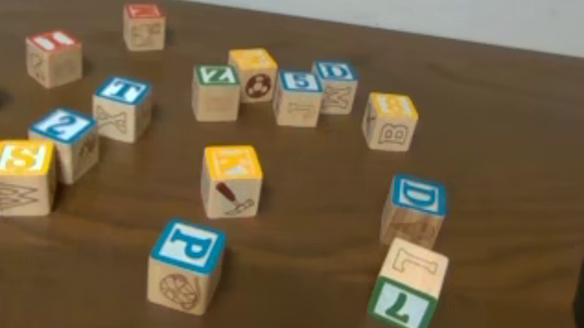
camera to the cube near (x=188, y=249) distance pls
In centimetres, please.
28.3 centimetres.
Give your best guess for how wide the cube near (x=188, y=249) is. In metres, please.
0.034 metres.
